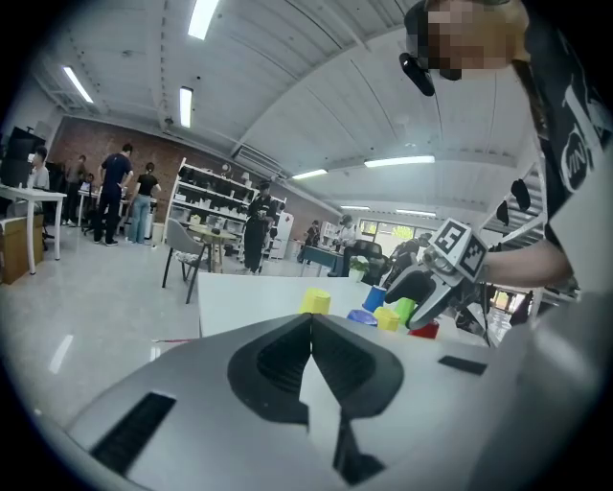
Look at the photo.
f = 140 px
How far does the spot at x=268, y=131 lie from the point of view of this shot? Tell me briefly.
Its depth is about 2.53 m.
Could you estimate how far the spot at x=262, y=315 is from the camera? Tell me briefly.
The spot at x=262, y=315 sits about 0.27 m away.
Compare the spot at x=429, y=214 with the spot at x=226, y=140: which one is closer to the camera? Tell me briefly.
The closer one is the spot at x=226, y=140.
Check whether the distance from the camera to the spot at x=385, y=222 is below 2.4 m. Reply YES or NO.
NO
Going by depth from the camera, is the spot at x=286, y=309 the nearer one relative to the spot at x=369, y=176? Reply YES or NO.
YES
